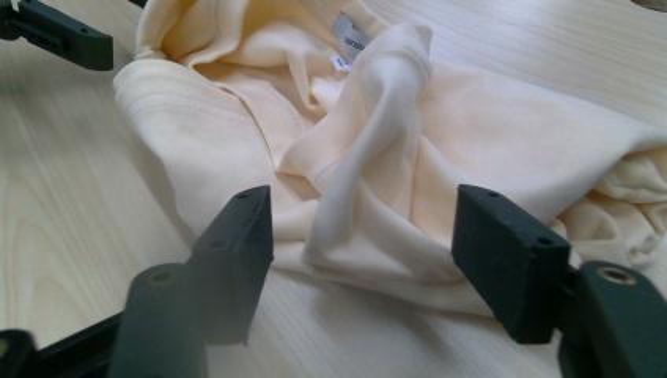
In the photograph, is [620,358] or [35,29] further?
[35,29]

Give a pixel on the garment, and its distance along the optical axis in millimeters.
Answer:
(394, 140), 115 millimeters

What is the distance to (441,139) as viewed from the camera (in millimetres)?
164

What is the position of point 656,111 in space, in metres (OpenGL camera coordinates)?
(0.181, 0.043, -0.190)

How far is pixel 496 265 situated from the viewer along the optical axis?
0.257ft

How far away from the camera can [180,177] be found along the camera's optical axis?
0.448ft

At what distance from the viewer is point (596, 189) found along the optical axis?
13.9 cm

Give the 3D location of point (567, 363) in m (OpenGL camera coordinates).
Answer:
(0.046, -0.034, -0.066)

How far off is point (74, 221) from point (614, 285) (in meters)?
0.211

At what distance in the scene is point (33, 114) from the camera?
0.228 meters

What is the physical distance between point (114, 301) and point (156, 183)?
0.064 meters

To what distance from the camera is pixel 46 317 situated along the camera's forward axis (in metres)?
0.141

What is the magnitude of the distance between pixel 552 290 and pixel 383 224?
2.28 inches

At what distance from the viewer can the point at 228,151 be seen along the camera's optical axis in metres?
0.153

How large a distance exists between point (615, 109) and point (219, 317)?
9.12 inches

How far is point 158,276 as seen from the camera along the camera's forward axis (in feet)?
0.221

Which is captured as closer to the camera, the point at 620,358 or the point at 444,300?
the point at 620,358
